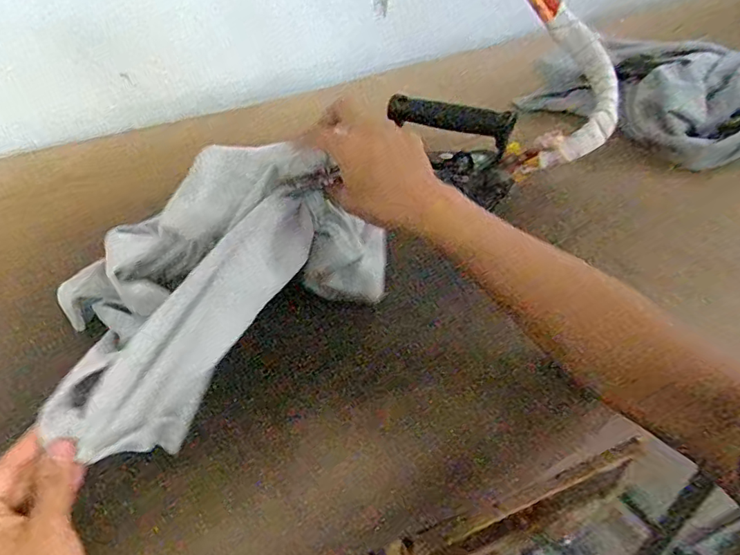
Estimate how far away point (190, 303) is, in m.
0.418
